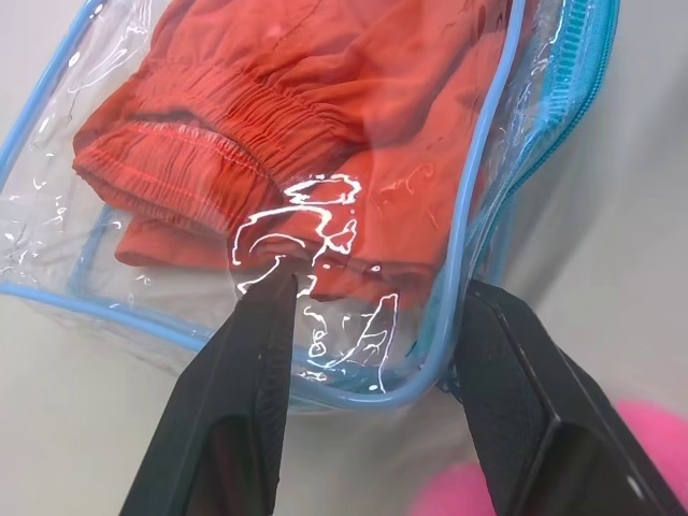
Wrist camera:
1. The spot at (x=543, y=230) is how far from the camera? Give it in centimetres. Digits only.
12.3
2. Hey, which is nearer the camera, the spot at (x=401, y=130) or the spot at (x=477, y=449)?
spot at (x=477, y=449)
3. closer one? the spot at (x=503, y=357) / the spot at (x=341, y=294)
spot at (x=503, y=357)
4. I'd like the distance from the camera to the spot at (x=368, y=443). Give it in centimetres. Digits only.
11.0
